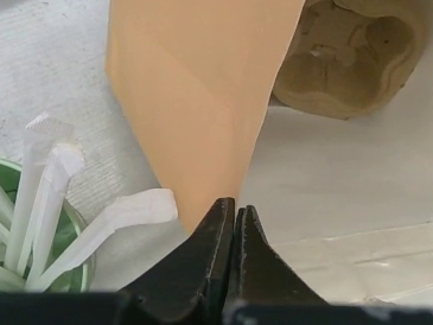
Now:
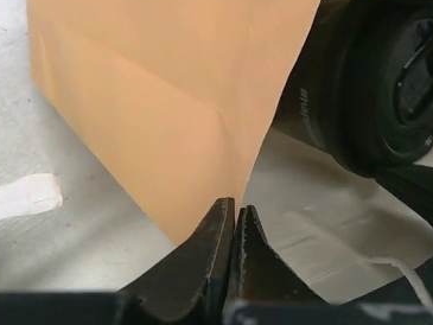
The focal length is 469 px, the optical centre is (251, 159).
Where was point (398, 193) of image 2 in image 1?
moved
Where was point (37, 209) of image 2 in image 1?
[157, 219]
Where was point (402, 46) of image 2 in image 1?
moved
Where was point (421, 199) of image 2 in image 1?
moved
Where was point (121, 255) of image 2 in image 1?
hidden
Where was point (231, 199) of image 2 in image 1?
on the gripper
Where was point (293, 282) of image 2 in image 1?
on the gripper
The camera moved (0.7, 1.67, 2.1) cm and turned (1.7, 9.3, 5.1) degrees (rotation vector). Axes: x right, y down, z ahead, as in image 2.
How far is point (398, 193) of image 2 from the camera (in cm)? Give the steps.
Match in image 1: it moved, so can't triangulate
Depth ≈ 19.3 cm
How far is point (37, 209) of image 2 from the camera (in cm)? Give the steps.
Match in image 1: (157, 219)
Lens distortion: small
Corrected for the turn = (157, 219) rotated by (-1.7, -9.3, -5.1) degrees = (81, 248)
Disparity in x = 81 - 37 = 44 px
Pixels from centre = 81 - 251 = -170 px
Depth = (focal length * move right - pixels from centre * move ahead) / disparity = (469 * 0.7 - (-170) * 2.1) / 44 = (328.3 - (-357)) / 44 = 685.3 / 44 = 15.6 cm
